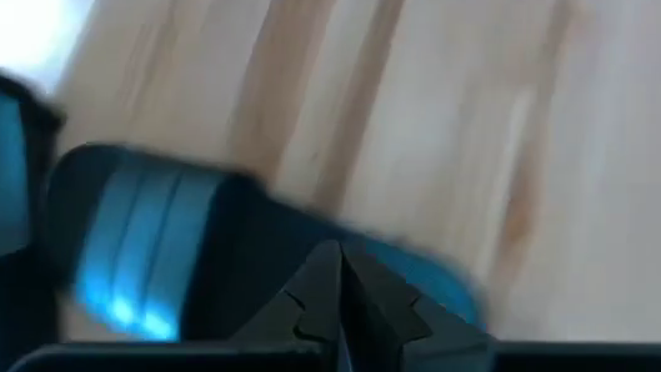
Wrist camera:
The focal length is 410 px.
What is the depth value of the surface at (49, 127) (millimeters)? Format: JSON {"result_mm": 269}
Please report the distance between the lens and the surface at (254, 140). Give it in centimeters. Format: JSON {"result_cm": 25.7}
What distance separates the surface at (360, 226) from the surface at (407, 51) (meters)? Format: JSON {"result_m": 0.116}
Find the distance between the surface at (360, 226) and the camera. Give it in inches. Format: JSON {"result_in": 9.4}
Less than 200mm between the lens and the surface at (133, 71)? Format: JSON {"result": false}
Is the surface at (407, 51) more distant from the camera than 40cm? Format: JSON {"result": false}
